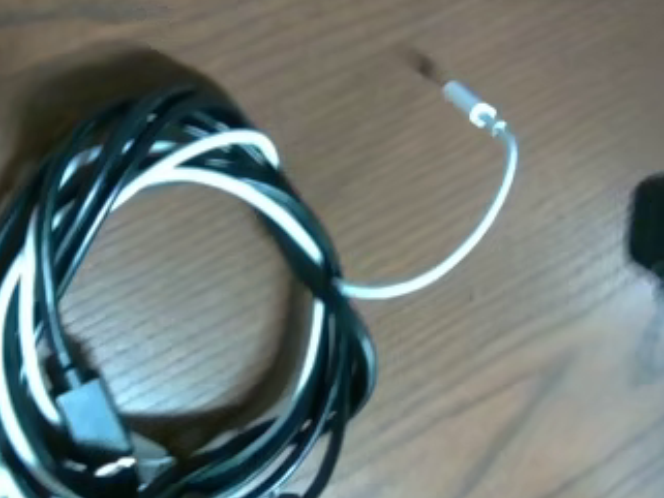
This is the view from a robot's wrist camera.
what depth is point (x=592, y=50) at
Measure in millimetres. Roughly is fine. Reply in plain English.
=> 282 mm or so.
is point (x=476, y=337) closer than 200 mm to the camera
True or false?
=> false
Would you say point (x=259, y=490) sits under 400 mm away from the camera? True or false?
=> true
Of point (x=168, y=375) and point (x=596, y=329), which one is farther from the camera? Reply in plain English.
=> That's point (x=596, y=329).
How far off is point (x=596, y=112) from whoever took this picture, in millimetres? Roughly is fine. Reply in plain English.
=> About 289 mm.
What's the range from the camera to point (x=567, y=32), in millimetres? Roughly is fine. Reply in plain English.
=> 273 mm or so.
How distant is point (x=259, y=490) from point (x=476, y=337), in millimetres? Roughly is fine. Reply in plain English.
=> Close to 112 mm.
